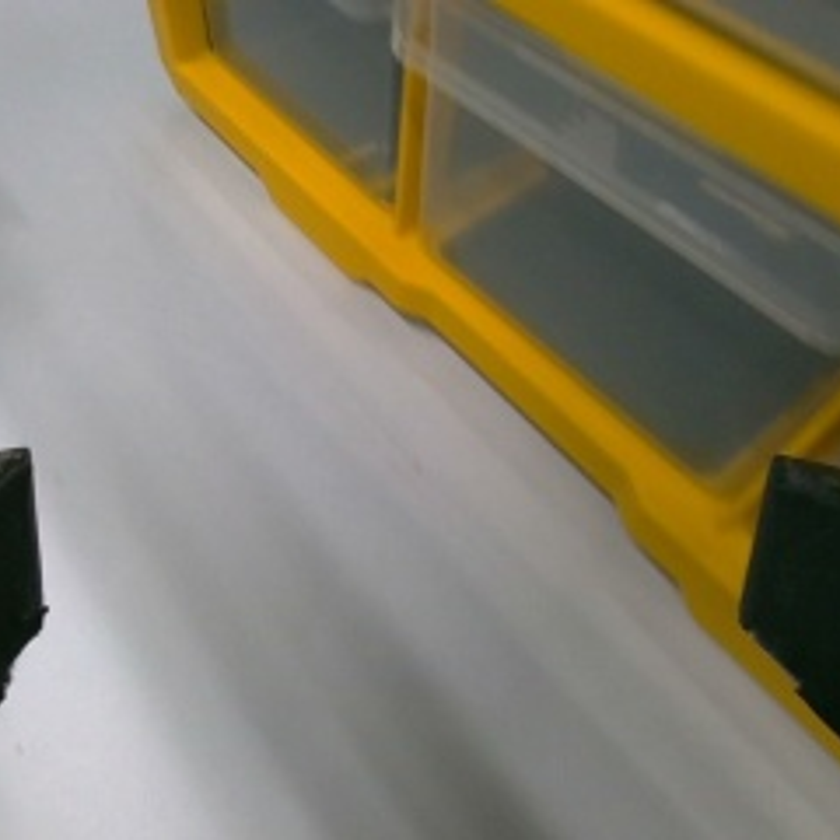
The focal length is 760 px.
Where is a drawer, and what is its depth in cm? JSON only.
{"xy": [694, 292], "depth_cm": 15.3}
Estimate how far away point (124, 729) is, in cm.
18.6
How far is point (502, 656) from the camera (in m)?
0.19
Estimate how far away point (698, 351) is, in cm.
16.2
